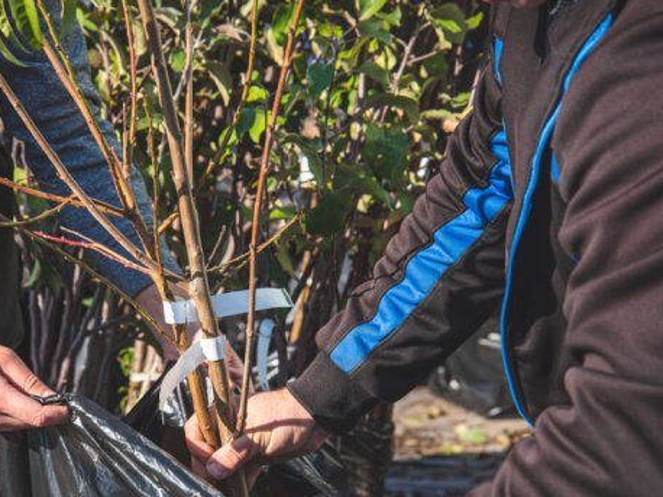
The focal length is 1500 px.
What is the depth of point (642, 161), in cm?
109.1
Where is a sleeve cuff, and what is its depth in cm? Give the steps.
Pixel: (330, 396)
Endpoints: (304, 371), (358, 419)
Size in the image = sqrt((358 - 304)**2 + (419 - 371)**2) = 72 px
Actual size ~ 7.4 cm
Distance = focal length * actual size / size in the image = 1500 * 7.4 / 72 = 154.2 cm
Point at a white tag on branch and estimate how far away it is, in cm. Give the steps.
Pixel: (227, 305)
Endpoints: (165, 313), (290, 296)
Size in the image = sqrt((290 - 165)**2 + (313 - 296)**2) = 126 px
Actual size ~ 12.5 cm
Distance = focal length * actual size / size in the image = 1500 * 12.5 / 126 = 148.8 cm
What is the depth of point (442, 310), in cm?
152.5
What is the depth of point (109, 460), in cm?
145.6
